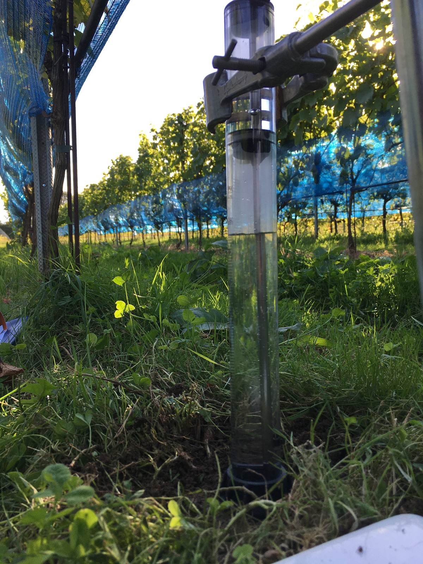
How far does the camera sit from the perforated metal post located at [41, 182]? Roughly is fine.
I'd say 236 centimeters.

